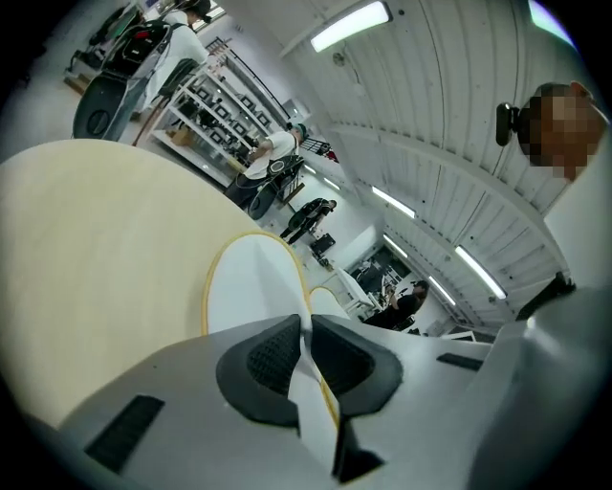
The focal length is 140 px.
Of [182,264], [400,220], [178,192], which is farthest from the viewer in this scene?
[400,220]

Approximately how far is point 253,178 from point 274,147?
15.67 inches

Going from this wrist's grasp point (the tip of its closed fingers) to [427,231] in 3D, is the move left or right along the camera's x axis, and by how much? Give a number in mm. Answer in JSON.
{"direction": "right", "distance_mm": 2867}

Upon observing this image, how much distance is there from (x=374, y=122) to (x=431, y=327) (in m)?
6.808

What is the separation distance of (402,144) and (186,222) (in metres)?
2.692

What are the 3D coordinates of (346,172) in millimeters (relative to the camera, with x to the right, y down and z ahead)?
(1208, -2202, 4178)

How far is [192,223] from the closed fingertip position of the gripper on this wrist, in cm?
45.2

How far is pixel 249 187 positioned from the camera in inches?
57.41

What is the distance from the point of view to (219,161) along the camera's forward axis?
3.048 metres

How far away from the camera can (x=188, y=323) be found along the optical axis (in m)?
0.195

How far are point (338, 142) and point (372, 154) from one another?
106.9cm

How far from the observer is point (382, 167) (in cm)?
290.2

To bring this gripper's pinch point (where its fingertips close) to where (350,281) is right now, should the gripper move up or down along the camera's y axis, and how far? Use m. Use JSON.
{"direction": "down", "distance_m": 0.524}

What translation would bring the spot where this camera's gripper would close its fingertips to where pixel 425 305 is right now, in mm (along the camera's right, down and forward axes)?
(4483, 2372, 4264)

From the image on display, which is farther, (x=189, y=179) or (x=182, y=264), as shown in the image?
(x=189, y=179)

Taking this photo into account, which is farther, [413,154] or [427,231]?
[427,231]

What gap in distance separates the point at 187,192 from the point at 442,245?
13.587ft

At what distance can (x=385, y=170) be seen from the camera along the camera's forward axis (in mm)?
2902

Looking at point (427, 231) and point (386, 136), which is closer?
point (386, 136)

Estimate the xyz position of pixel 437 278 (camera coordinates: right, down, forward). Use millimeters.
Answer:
(4287, 1202, 3750)

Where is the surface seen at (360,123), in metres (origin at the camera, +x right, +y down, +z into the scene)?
(1.049, -2.409, 2.330)

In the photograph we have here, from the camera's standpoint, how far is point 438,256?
3302mm

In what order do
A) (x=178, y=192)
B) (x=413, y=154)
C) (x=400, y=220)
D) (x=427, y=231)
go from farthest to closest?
(x=400, y=220)
(x=427, y=231)
(x=413, y=154)
(x=178, y=192)

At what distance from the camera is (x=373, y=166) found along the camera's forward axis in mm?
3181

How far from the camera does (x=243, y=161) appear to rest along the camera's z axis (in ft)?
8.696

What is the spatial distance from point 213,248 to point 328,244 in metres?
5.004

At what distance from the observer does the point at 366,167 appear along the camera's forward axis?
3514 millimetres
